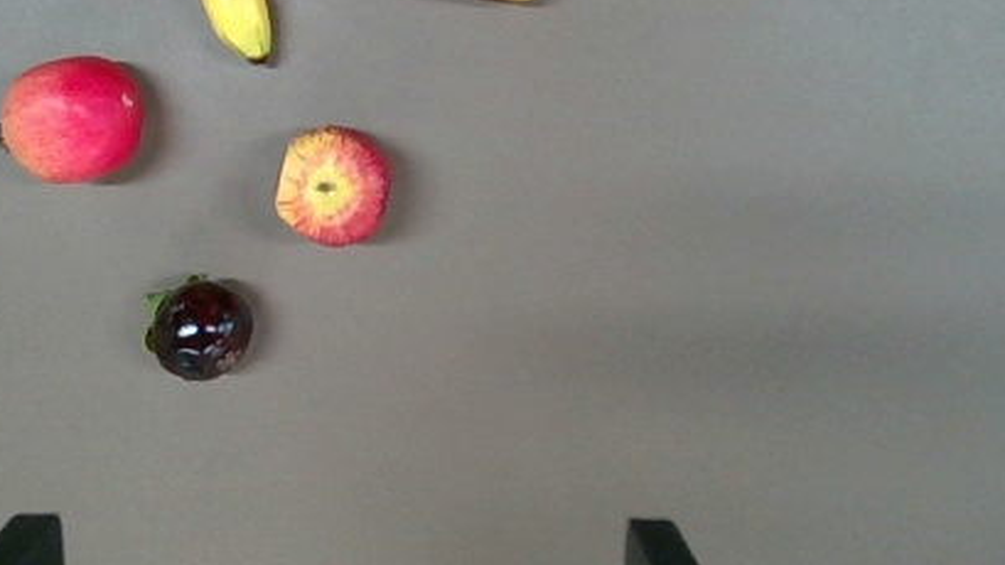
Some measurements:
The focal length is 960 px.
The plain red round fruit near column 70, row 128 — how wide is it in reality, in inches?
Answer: 3.0 inches
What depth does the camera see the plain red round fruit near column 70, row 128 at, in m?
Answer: 0.532 metres
